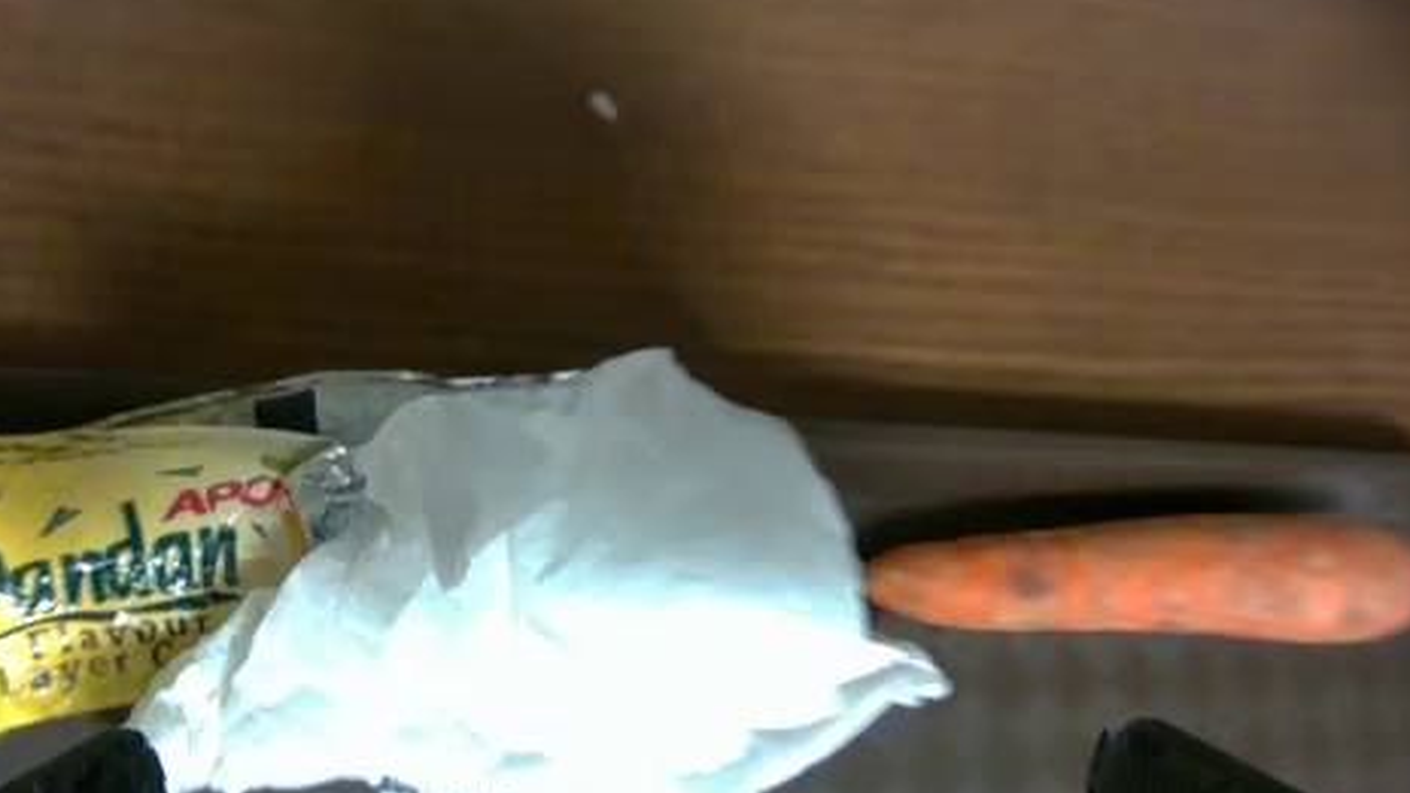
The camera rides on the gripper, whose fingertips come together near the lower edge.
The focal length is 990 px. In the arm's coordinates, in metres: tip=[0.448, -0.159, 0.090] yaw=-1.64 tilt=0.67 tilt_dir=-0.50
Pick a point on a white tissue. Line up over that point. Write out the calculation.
White tissue: at (566, 651)
Going straight down, the gripper lands at: (497, 702)
Gap right in the image ≈ 0.009 m
Gap up in the image ≈ 0.008 m
Image right, in the arm's axes = (cos(yaw), sin(yaw)) = (cos(-1.64), sin(-1.64)) = (-0.069, -0.998)
Image up, in the arm's axes = (-sin(yaw), cos(yaw)) = (0.998, -0.069)
Move = gap right * image right + gap up * image up = 0.009 * (-0.069, -0.998) + 0.008 * (0.998, -0.069) = (0.007, -0.010) m
Goal = tip + move = (0.448, -0.159) + (0.007, -0.010) = (0.455, -0.169) m
Length of the move = sqrt(0.007^2 + (-0.010)^2) = 0.012 m
Lined up already (within 0.02 m)? 0.012 < 0.02, so yes
